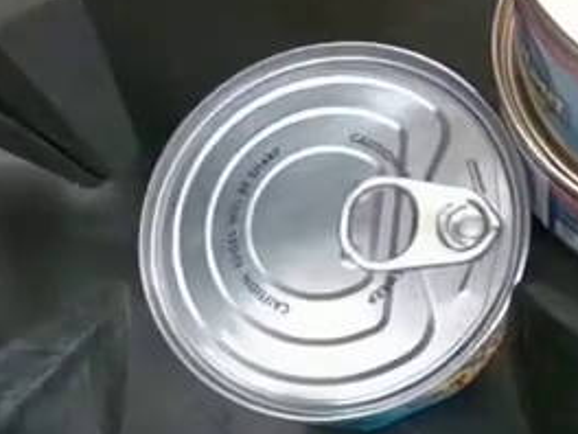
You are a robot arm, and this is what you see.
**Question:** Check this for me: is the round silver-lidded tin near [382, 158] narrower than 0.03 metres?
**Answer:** no

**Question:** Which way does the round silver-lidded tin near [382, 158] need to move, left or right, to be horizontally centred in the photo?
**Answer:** left

